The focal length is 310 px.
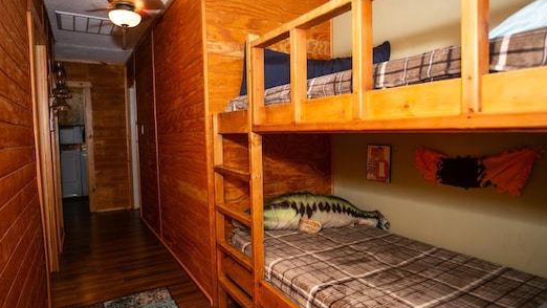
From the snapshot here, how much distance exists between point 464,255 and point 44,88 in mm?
3324

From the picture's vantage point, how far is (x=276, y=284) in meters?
1.64

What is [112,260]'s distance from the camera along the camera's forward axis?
302 centimetres

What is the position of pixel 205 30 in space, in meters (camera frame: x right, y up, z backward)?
(-0.47, 0.85, -2.12)

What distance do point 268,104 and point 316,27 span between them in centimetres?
136

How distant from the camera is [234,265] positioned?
2054 mm

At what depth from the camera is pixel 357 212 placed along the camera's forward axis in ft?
8.02

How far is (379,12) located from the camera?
238 centimetres

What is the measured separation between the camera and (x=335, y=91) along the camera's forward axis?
1.30m

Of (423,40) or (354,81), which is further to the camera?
(423,40)

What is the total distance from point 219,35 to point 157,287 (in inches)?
79.5

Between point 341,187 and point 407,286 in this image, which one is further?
point 341,187

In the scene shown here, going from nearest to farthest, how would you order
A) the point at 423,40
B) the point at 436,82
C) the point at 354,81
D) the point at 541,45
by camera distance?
the point at 541,45
the point at 436,82
the point at 354,81
the point at 423,40

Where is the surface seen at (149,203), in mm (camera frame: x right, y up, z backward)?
(-1619, -645, -3987)

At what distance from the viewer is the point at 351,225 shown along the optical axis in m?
2.38

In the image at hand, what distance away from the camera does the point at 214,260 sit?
2.20m

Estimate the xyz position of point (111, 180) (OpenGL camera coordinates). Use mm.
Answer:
(-2617, -430, -4910)

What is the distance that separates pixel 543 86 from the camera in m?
0.72

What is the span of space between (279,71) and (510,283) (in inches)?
68.8

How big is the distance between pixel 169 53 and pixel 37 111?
1.19 m

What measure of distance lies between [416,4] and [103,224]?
14.2 ft

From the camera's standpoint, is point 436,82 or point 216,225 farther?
point 216,225

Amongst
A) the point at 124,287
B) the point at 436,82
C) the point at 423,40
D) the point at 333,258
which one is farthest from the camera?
the point at 124,287
